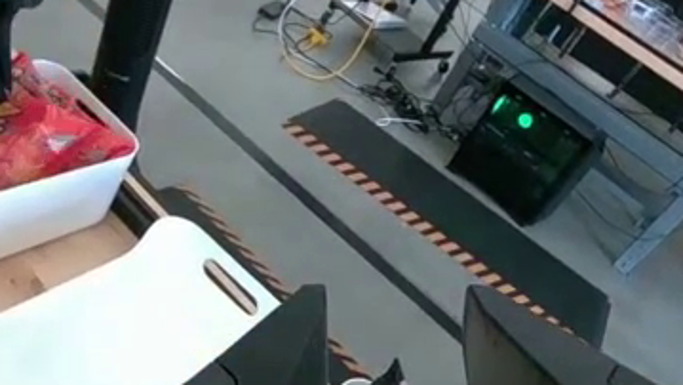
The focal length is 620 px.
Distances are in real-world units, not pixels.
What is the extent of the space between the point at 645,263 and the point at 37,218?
3105 mm

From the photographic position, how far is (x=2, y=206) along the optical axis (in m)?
0.429

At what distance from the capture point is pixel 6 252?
1.541 feet

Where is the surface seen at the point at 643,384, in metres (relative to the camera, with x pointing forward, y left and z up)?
(0.069, -0.034, -0.022)

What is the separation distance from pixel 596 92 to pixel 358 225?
4.044 ft

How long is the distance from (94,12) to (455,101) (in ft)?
5.609

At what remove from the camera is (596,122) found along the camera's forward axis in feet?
8.528

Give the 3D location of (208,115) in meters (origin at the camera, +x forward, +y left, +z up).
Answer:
(2.354, 0.510, 0.293)

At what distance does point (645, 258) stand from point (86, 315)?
3.102 m

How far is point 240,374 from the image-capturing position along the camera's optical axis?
0.071m

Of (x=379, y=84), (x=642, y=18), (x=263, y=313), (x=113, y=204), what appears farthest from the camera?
(x=379, y=84)

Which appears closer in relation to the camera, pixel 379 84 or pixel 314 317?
pixel 314 317

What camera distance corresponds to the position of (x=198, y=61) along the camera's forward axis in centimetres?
264.6

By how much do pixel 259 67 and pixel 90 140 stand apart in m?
2.401

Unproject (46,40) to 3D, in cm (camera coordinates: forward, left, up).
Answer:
(226.6, 109.0, 55.7)

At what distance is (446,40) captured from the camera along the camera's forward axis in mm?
3521

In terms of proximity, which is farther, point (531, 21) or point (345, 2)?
point (345, 2)

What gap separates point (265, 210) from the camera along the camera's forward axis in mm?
2050

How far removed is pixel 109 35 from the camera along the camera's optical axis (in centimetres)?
157.4

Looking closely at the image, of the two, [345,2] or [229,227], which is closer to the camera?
[229,227]

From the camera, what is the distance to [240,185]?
2.101 m

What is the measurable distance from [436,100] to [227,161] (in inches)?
52.20

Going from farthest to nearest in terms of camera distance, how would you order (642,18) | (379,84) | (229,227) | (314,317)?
(379,84)
(642,18)
(229,227)
(314,317)
